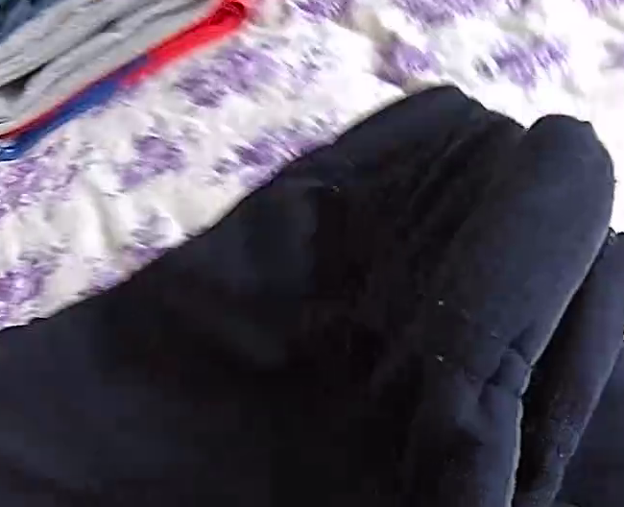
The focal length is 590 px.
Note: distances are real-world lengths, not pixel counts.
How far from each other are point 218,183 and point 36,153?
0.166 metres

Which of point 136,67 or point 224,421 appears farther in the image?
point 136,67

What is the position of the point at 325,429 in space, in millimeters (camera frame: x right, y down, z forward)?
(3, 45, 148)

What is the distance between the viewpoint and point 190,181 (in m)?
0.297

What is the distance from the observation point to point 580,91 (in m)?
0.278

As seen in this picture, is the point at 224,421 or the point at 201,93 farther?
the point at 201,93

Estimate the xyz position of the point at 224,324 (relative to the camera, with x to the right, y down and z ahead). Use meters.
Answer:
(-0.025, 0.019, 0.167)

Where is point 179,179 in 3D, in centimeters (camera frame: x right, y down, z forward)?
(-7.0, -3.9, 30.1)

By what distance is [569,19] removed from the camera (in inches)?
12.74

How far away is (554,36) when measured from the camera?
31.4 centimetres

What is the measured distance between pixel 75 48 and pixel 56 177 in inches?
3.67

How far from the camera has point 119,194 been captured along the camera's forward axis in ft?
1.014

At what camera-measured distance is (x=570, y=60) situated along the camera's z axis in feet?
0.973

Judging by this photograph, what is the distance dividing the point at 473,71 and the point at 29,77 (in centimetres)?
28.7

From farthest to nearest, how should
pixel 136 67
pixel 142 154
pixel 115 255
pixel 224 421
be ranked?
pixel 136 67 > pixel 142 154 > pixel 115 255 > pixel 224 421

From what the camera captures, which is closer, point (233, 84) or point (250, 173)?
point (250, 173)

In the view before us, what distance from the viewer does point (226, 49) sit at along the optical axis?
376 millimetres

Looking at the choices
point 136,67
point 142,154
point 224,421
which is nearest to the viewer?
point 224,421

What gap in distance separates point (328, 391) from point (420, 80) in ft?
0.700

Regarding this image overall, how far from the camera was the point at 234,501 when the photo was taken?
5.61 inches

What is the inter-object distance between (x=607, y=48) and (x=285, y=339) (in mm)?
265

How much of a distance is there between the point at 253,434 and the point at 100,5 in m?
0.315

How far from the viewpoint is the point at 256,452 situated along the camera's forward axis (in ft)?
0.487
